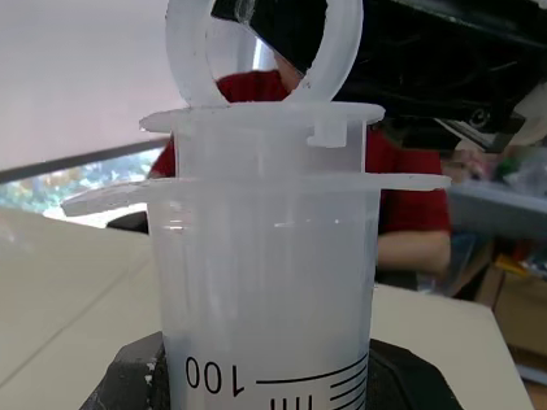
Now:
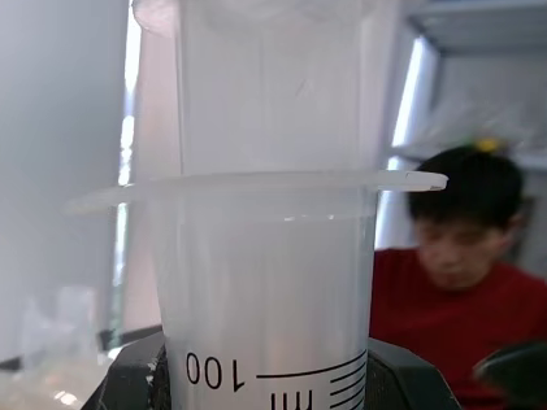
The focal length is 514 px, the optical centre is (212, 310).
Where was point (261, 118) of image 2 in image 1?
moved
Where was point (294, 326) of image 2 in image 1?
moved
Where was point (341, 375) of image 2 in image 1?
on the gripper
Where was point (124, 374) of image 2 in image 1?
on the gripper
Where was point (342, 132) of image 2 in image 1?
moved
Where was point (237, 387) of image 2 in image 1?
moved
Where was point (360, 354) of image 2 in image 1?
on the gripper
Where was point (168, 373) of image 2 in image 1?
on the gripper
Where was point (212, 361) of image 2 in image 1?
moved
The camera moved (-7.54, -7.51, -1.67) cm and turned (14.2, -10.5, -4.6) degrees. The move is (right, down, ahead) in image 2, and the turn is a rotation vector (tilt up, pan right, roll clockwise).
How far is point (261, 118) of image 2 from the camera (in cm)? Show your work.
In image 1: it moved, so can't triangulate
Depth by eye ≈ 7.6 cm
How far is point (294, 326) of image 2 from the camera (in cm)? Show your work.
In image 1: it moved, so can't triangulate
Depth by eye ≈ 7.4 cm
